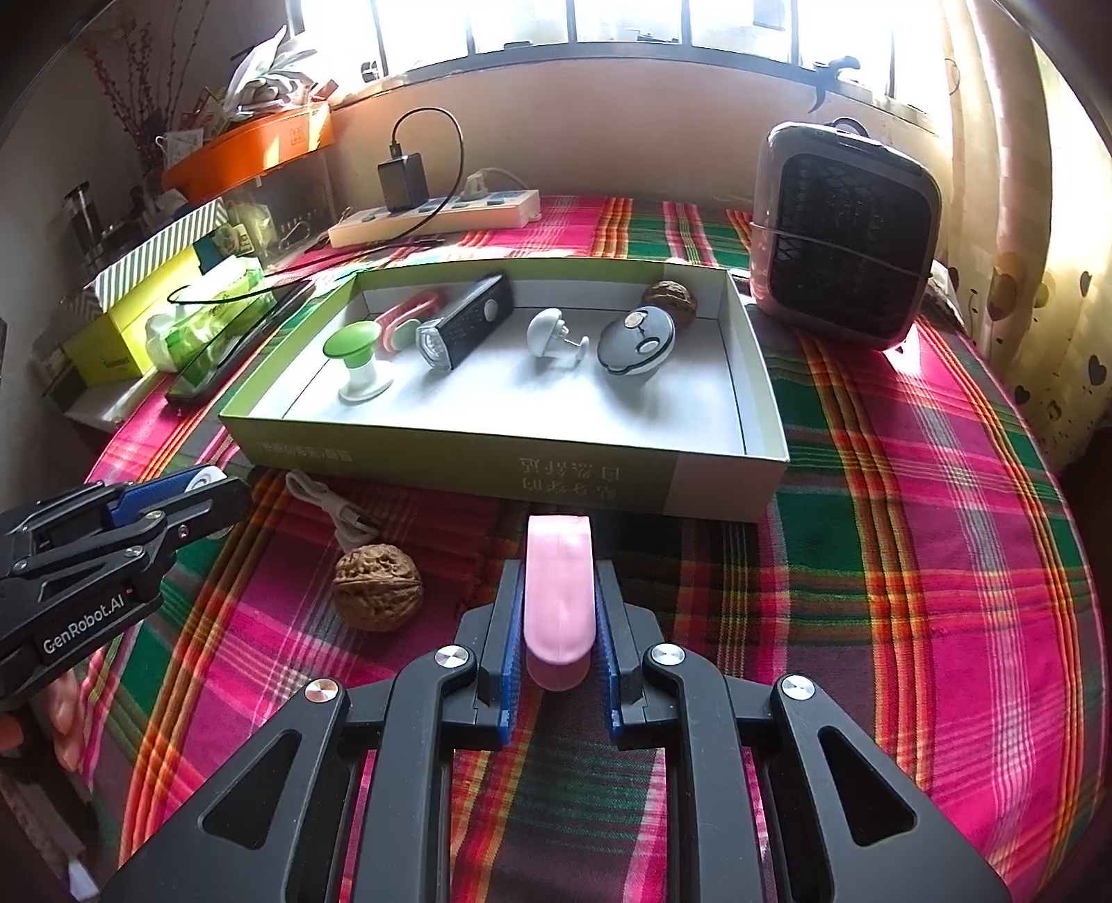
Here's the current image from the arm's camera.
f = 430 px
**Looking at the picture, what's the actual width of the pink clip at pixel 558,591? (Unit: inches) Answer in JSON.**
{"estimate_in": 0.7}

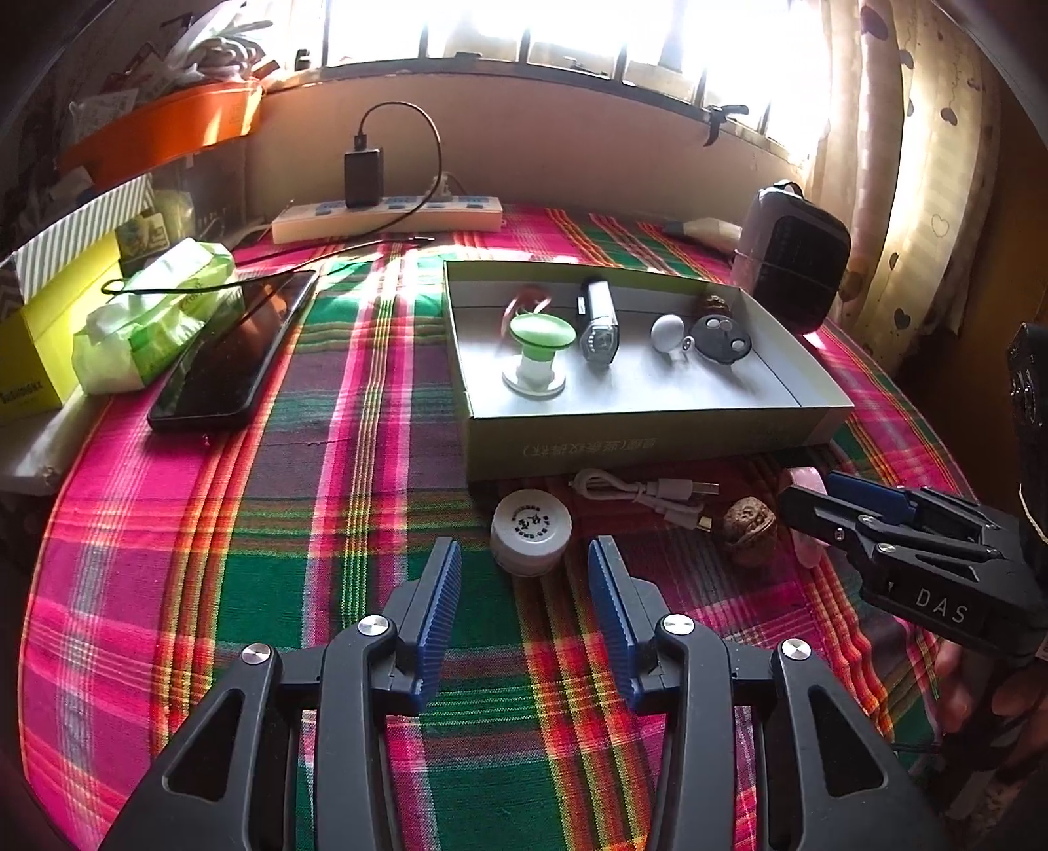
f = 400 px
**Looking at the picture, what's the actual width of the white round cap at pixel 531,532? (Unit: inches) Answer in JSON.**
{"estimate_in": 1.1}

